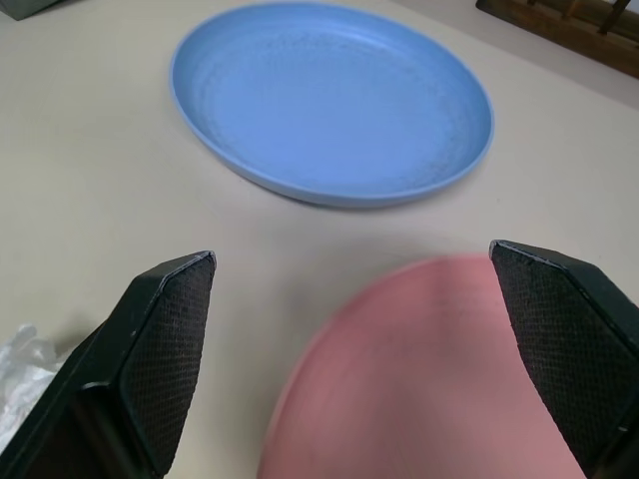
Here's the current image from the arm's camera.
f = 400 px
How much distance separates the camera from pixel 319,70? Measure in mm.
284 millimeters

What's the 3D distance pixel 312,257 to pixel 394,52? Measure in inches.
7.6 inches

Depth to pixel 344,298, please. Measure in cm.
17.7 centimeters

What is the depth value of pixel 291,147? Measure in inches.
9.1 inches

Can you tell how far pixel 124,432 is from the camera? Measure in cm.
5.9 centimeters

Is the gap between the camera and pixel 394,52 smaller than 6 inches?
no

